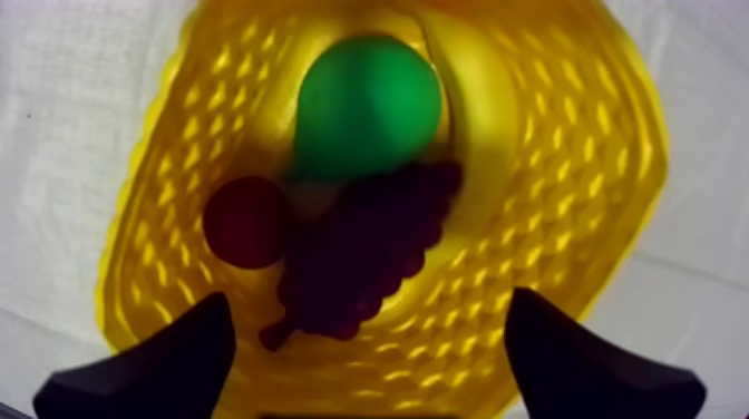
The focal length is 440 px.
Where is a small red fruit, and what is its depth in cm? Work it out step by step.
Location: (245, 221)
Endpoints: (228, 183), (269, 264)
Size in the image = √((269 - 228)² + (264 - 183)²) = 91 px
Actual size ≈ 4.4 cm
Depth = focal length · actual size / size in the image = 440 · 4.4 / 91 = 21.3 cm
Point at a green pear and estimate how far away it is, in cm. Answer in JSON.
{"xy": [362, 105], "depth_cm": 17.5}
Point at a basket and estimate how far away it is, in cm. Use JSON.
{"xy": [556, 167], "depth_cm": 20.5}
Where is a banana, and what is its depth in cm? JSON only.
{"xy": [474, 94], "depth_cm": 21.1}
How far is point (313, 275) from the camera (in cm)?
19.9
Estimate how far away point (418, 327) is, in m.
0.245
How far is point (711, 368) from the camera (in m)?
0.348
